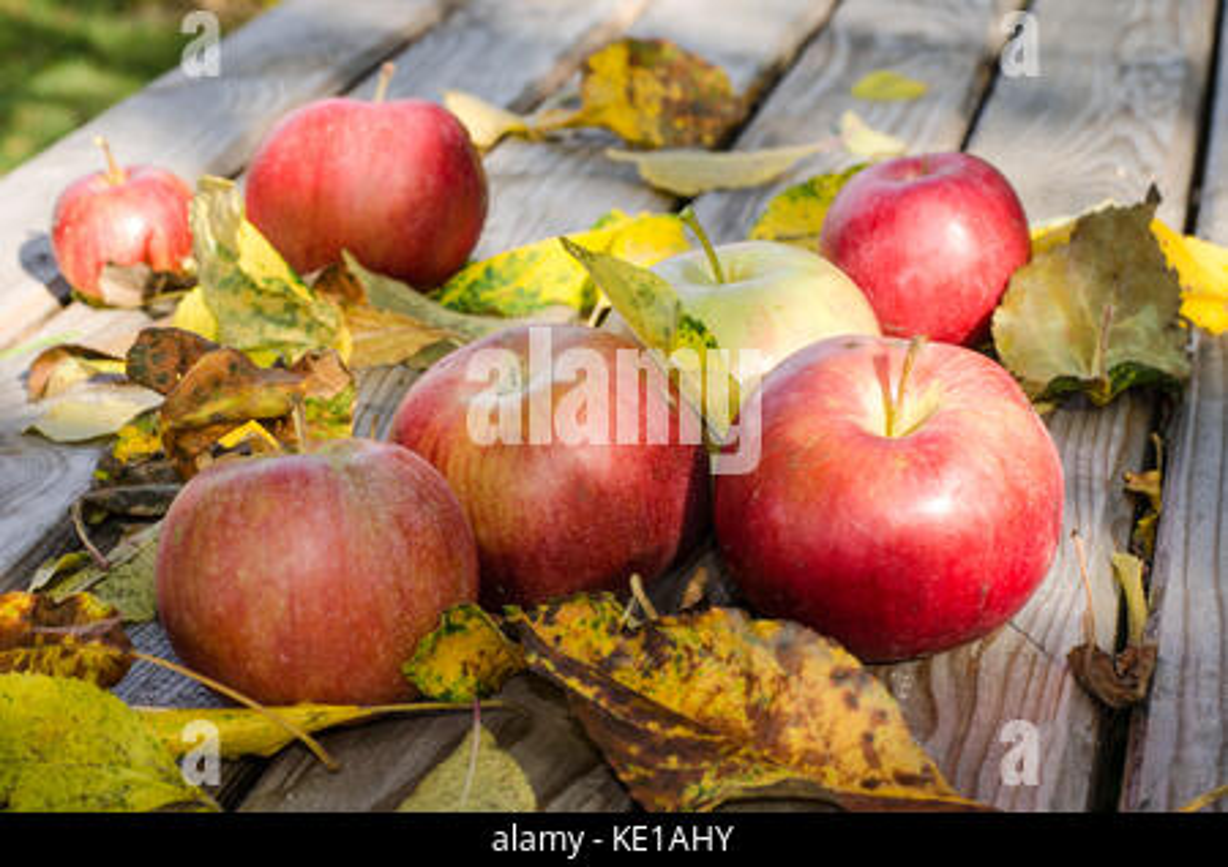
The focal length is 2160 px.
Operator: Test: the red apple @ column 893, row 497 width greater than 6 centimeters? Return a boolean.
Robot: true
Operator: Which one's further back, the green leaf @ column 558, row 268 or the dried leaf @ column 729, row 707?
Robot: The green leaf is more distant.
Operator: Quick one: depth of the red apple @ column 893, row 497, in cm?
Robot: Its depth is about 46.9 centimeters.
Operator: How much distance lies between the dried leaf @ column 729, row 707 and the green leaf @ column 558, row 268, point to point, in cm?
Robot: About 22.2 centimeters.
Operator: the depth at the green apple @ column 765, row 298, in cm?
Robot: About 55.8 centimeters.
